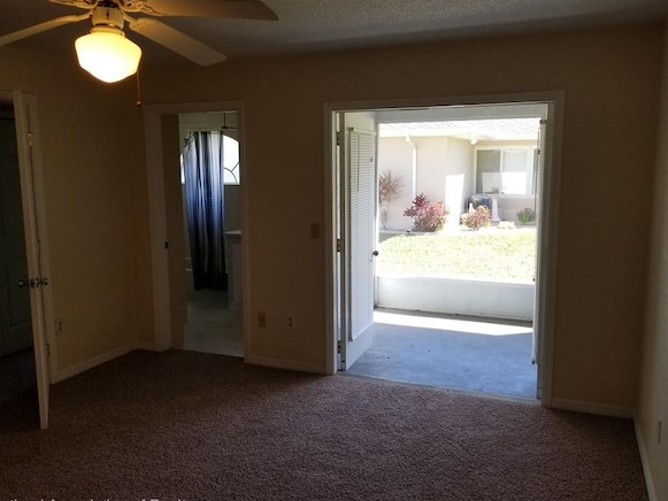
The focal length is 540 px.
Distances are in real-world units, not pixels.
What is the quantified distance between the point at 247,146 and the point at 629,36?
2566 mm

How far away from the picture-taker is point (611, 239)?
3222mm

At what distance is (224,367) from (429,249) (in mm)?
4199

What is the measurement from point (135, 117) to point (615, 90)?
11.6ft

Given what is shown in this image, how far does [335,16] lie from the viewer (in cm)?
286

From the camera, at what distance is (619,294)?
325cm

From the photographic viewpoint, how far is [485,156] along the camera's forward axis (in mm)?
10186

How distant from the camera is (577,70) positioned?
125 inches

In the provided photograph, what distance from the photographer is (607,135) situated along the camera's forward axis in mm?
3147

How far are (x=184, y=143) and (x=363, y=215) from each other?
3.42 meters

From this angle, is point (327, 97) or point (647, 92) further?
point (327, 97)

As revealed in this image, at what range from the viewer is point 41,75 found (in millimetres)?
3794

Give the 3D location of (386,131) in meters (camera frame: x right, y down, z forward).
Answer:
(0.77, -1.73, 7.77)

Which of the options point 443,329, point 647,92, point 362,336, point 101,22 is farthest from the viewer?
point 443,329

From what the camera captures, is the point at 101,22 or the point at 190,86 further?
the point at 190,86

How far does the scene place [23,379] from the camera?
159 inches

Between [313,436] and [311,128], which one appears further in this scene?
[311,128]

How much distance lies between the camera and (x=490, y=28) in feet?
10.1

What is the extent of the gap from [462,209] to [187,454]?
318 inches

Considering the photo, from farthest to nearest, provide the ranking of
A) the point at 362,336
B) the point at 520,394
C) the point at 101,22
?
the point at 362,336 > the point at 520,394 > the point at 101,22

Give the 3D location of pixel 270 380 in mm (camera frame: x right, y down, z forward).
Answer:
(-463, 956, 3952)

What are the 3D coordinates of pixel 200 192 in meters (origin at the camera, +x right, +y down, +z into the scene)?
(-1.70, -0.74, 6.88)

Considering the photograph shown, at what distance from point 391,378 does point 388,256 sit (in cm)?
365
